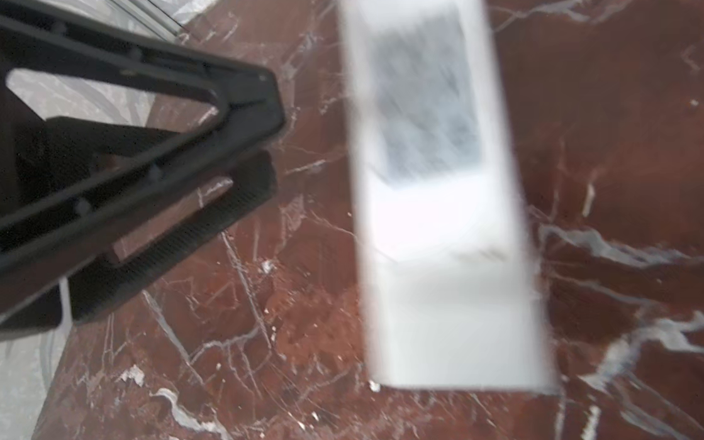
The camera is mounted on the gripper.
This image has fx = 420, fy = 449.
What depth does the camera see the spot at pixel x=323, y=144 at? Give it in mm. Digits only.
322
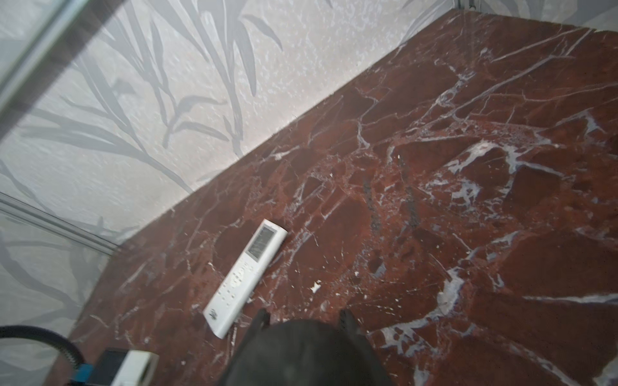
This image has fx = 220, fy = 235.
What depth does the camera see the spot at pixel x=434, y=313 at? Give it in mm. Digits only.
185
